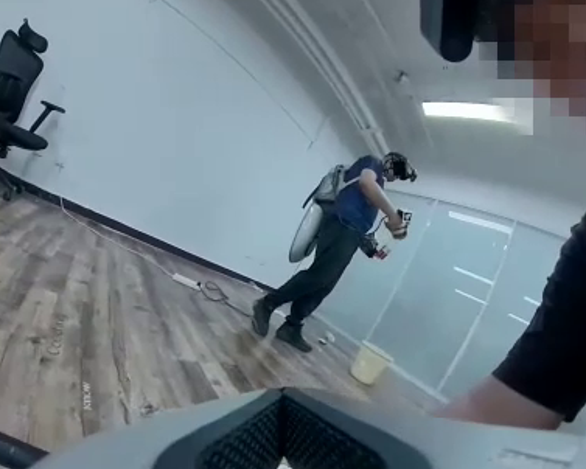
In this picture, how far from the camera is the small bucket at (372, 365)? approximately 1.48 m
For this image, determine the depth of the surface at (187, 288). approximately 1.51 m
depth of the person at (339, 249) approximately 1.56 m
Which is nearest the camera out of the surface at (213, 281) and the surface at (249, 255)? the surface at (213, 281)
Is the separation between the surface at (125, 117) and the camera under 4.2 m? yep
